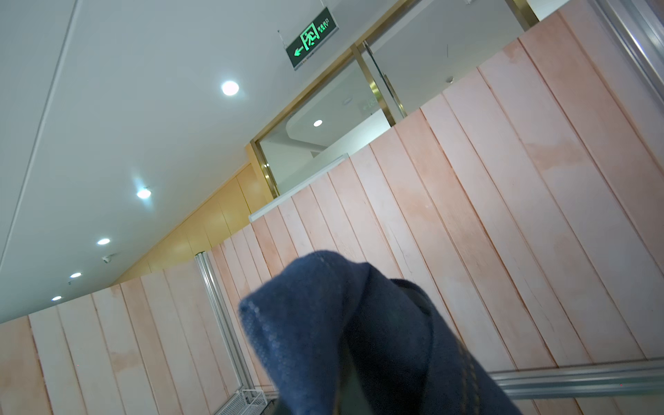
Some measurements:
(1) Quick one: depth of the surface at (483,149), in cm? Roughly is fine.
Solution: 48 cm
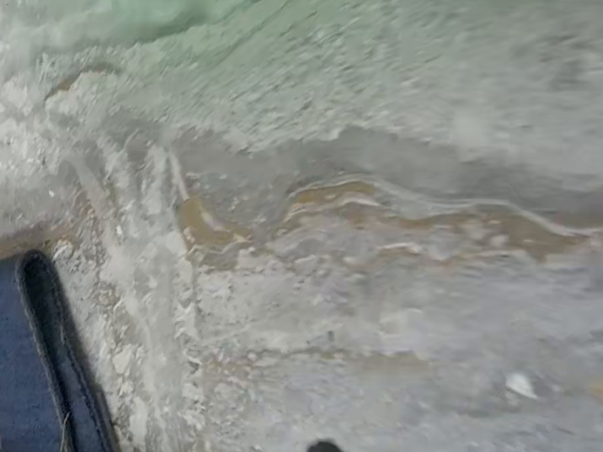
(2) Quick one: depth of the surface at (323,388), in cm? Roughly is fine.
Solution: 21 cm
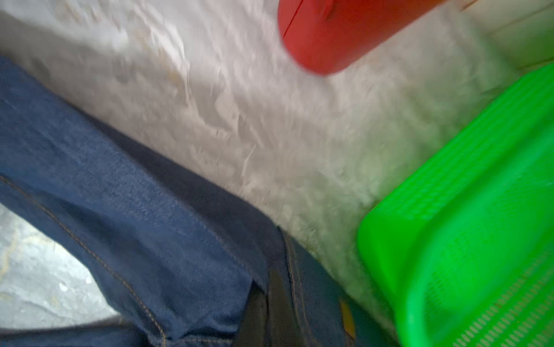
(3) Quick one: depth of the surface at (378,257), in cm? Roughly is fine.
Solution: 17 cm
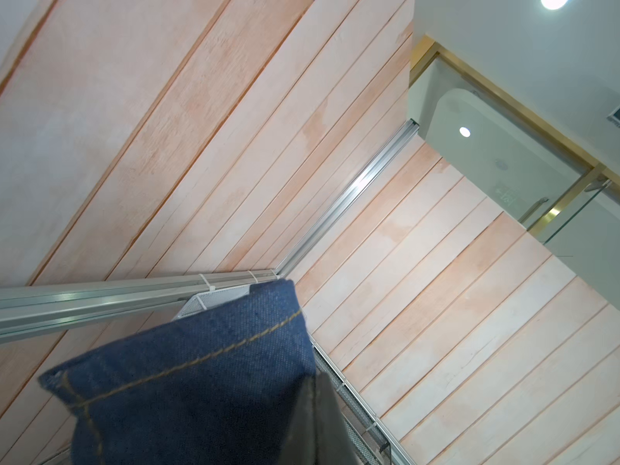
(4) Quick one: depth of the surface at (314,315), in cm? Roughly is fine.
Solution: 70 cm
